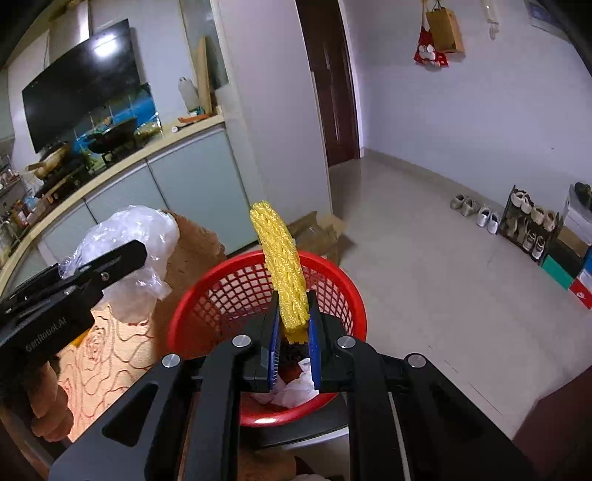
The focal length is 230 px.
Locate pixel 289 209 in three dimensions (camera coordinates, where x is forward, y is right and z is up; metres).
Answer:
(0.997, -0.022, 0.146)

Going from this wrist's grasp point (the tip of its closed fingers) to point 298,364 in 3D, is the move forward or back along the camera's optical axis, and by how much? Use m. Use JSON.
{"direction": "forward", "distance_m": 0.169}

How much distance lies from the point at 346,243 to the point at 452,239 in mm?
659

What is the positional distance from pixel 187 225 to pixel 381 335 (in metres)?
0.806

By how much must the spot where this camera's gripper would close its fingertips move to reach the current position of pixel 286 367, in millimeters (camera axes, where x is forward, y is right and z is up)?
(185, -13, -154)

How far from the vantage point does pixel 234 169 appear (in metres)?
1.036

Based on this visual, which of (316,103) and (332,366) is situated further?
(316,103)

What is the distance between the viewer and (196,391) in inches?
2.47

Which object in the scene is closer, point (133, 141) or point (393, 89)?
point (133, 141)

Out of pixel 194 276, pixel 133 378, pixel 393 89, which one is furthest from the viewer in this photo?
pixel 393 89

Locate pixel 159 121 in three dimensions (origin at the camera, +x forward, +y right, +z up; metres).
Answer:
(1.117, -0.863, 0.778)

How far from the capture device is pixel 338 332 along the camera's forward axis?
8.3 cm

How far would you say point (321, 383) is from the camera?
0.202 ft

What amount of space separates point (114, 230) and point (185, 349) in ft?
0.509

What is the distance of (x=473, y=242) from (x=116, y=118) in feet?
7.640

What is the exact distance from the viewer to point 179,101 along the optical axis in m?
1.125

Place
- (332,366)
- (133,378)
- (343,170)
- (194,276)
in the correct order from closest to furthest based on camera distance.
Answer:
(332,366) → (133,378) → (194,276) → (343,170)

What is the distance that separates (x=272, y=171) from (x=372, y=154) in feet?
5.355

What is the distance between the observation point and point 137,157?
759 mm

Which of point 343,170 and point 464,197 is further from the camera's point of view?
point 343,170

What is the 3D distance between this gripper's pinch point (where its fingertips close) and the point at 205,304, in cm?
18.3

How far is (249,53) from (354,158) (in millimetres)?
1789

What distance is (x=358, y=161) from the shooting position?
6.863 feet

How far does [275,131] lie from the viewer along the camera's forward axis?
2.526 feet

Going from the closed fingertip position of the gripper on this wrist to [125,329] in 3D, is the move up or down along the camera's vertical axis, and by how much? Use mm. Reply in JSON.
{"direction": "down", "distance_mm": 72}

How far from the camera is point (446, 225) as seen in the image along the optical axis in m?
1.206

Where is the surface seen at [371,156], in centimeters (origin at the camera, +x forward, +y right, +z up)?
(210.2, 78.5, 88.1)
